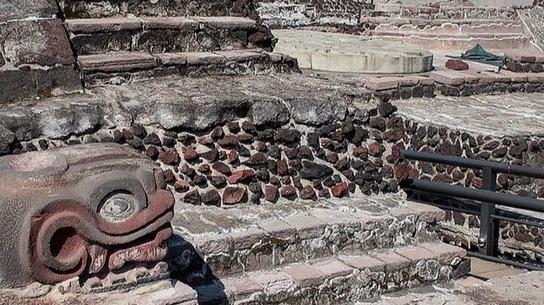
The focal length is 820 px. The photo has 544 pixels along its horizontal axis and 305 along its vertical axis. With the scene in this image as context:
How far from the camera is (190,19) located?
5.93 meters

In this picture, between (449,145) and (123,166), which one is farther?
(449,145)

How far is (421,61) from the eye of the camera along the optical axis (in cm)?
1123

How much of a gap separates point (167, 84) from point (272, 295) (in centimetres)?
168

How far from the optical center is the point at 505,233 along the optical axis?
7.58 metres

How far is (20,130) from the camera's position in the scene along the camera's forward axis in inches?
156

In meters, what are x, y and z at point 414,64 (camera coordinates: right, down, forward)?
(1.93, -1.19, 11.16)

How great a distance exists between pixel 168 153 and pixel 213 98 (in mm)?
445

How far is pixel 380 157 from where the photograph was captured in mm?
5124

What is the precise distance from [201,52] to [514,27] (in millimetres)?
11984

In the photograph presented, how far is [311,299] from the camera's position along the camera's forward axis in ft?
13.8

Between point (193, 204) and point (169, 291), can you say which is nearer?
point (169, 291)

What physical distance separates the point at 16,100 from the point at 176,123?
2.89ft

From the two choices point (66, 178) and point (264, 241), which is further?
point (264, 241)

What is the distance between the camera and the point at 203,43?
230 inches

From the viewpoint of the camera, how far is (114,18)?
5683 millimetres

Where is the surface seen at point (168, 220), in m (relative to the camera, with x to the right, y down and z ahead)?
(-0.37, 0.24, 2.89)

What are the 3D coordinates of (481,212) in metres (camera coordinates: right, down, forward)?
(1.31, 0.37, 5.19)

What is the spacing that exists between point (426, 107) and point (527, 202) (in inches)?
211

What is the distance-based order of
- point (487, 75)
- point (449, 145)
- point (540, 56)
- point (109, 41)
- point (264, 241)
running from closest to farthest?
point (264, 241)
point (109, 41)
point (449, 145)
point (487, 75)
point (540, 56)

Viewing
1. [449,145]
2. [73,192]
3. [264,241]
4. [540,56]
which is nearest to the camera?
[73,192]

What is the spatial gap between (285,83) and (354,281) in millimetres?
1604

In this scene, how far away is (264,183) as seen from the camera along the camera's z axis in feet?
15.5
